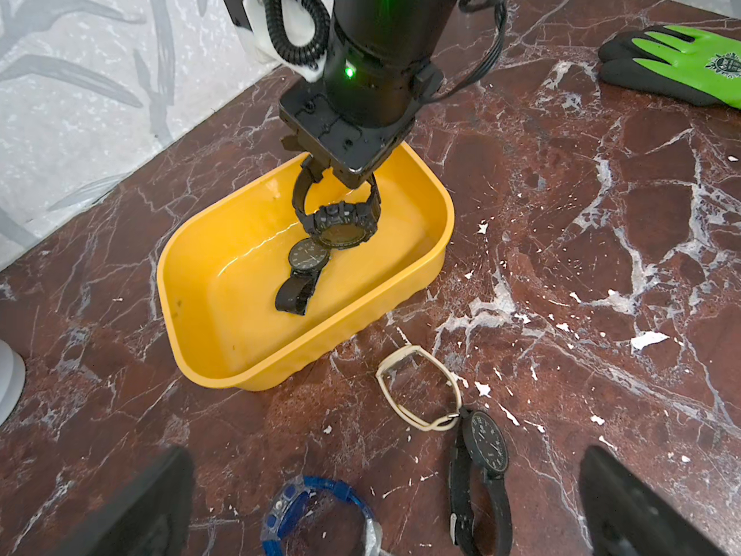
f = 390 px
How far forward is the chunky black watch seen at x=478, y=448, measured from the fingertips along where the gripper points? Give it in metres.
0.109 metres
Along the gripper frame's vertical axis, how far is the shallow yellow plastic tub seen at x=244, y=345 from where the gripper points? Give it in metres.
0.146 metres down
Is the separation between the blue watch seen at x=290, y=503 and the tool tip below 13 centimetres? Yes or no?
no
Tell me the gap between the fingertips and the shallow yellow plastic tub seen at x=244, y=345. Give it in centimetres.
29.4 centimetres
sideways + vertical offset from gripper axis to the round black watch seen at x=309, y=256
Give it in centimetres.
7.8 centimetres left, 8.9 centimetres down
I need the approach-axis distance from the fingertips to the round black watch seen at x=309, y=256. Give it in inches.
10.6 inches
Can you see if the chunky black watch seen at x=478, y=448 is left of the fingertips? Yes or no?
no
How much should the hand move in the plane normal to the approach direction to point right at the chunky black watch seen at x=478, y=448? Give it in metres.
0.058 metres right, 0.136 metres down
